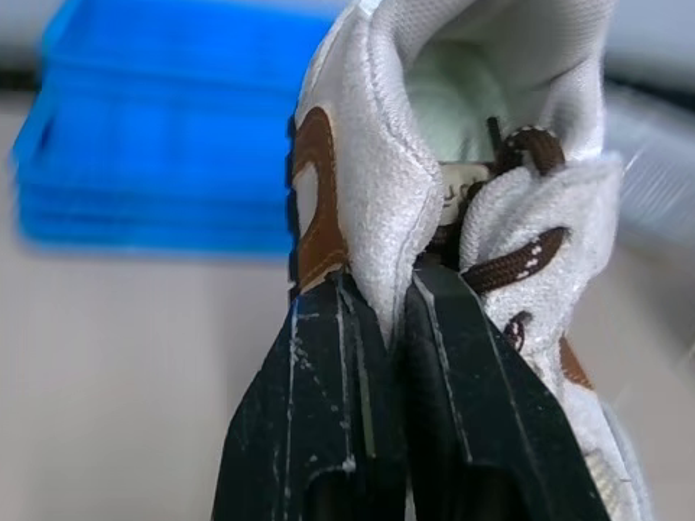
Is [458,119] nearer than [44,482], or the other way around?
[458,119]

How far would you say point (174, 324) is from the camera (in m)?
0.32

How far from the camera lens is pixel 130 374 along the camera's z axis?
0.931ft

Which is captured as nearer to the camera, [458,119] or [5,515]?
[458,119]

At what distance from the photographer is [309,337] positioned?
6.9 centimetres

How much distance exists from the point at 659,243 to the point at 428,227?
1.626 ft

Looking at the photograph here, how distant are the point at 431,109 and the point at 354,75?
39 millimetres

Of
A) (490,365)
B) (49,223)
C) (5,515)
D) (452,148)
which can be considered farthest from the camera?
(49,223)

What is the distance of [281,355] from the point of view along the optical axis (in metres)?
0.07

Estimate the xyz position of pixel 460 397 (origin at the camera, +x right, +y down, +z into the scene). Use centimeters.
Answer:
(1.2, 1.5, 6.3)

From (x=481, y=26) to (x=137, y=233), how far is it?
28.2 cm

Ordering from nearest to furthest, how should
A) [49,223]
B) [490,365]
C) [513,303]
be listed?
1. [490,365]
2. [513,303]
3. [49,223]

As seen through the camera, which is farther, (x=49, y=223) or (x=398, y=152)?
(x=49, y=223)

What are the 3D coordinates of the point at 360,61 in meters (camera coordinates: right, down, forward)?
(0.002, -0.032, 0.092)

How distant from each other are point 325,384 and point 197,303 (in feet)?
0.95

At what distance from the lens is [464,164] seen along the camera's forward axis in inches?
4.34

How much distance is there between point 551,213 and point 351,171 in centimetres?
3.4

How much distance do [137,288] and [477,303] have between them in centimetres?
29.9

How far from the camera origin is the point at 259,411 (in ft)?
0.20

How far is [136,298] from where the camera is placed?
0.33m

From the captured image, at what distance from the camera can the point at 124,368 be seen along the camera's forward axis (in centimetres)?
28.5

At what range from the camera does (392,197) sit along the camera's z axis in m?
0.08

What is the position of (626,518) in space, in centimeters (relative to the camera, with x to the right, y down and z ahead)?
(4.1, 3.8, 8.6)
